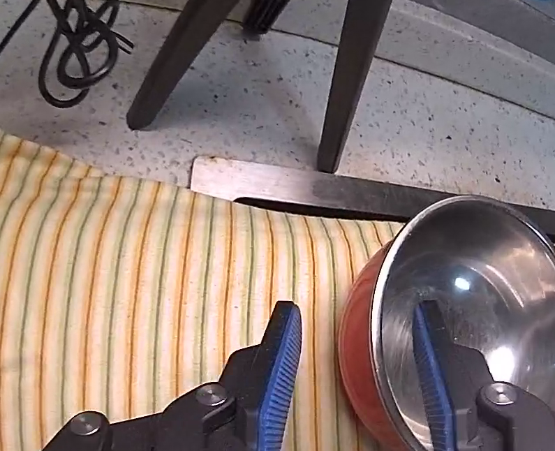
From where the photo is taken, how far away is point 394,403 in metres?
0.116

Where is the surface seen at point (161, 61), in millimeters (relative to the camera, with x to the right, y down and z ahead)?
(-52, -68, 169)

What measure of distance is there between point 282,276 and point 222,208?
0.043 meters

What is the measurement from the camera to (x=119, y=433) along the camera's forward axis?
7.7 cm

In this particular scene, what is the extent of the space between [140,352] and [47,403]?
0.044m

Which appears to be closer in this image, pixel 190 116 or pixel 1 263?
pixel 1 263

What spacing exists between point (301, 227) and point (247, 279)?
0.039 metres

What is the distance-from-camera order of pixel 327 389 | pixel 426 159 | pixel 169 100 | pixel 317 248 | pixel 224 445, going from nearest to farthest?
1. pixel 224 445
2. pixel 327 389
3. pixel 317 248
4. pixel 169 100
5. pixel 426 159

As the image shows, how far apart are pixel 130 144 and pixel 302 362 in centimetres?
13.4

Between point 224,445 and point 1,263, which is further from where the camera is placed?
point 1,263

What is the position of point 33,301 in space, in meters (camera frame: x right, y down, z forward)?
(-0.096, 0.030, 0.146)

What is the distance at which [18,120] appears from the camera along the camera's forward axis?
0.632 ft

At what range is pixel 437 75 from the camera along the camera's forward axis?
0.932 feet

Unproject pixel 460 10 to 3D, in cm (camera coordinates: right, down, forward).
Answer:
(11.3, -13.9, 23.2)

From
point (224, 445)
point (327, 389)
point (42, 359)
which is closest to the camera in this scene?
point (224, 445)

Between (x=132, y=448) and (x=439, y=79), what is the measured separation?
0.301 metres

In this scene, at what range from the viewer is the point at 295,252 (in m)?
0.187

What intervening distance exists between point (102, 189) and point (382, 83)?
19.0cm

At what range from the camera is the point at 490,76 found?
0.279 meters

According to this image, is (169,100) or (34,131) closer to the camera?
(34,131)

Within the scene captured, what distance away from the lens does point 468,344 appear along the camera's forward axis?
0.169m

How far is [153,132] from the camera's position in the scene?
0.214 m

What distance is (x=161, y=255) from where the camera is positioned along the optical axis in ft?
0.556
